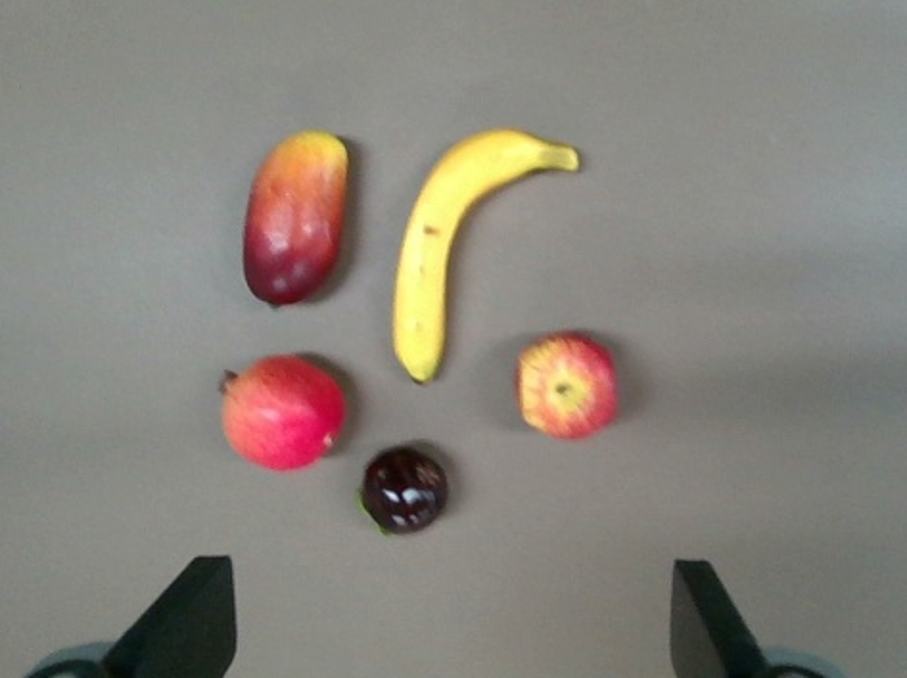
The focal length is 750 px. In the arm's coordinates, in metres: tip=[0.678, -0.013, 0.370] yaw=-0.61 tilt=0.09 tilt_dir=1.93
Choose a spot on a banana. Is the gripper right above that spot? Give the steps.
Banana: at (489, 159)
Where the gripper would land: (519, 394)
Offset right in the picture ≈ -0.018 m
Offset up in the picture ≈ 0.153 m
Picture right, in the arm's axes = (cos(yaw), sin(yaw)) = (cos(-0.61), sin(-0.61)) = (0.820, -0.573)
Picture up, in the arm's axes = (-sin(yaw), cos(yaw)) = (0.573, 0.820)
Move = offset right × picture right + offset up × picture up = -0.018 × (0.820, -0.573) + 0.153 × (0.573, 0.820) = (0.073, 0.136) m
Goal = tip + move = (0.678, -0.013) + (0.073, 0.136) = (0.751, 0.123) m
Length of the move = √(0.073² + 0.136²) = 0.154 m
Lined up (within 0.02 m)? 0.154 ≥ 0.02, so no
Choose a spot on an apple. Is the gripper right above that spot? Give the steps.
Apple: at (566, 370)
Where the gripper would land: (519, 394)
Offset right in the picture ≈ 0.030 m
Offset up in the picture ≈ 0.015 m
Picture right, in the arm's axes = (cos(yaw), sin(yaw)) = (cos(-0.61), sin(-0.61)) = (0.820, -0.573)
Picture up, in the arm's axes = (-sin(yaw), cos(yaw)) = (0.573, 0.820)
Move = offset right × picture right + offset up × picture up = 0.030 × (0.820, -0.573) + 0.015 × (0.573, 0.820) = (0.033, -0.005) m
Goal = tip + move = (0.678, -0.013) + (0.033, -0.005) = (0.711, -0.018) m
Length of the move = √(0.033² + (-0.005)²) = 0.033 m
Lined up (within 0.02 m)? 0.033 ≥ 0.02, so no
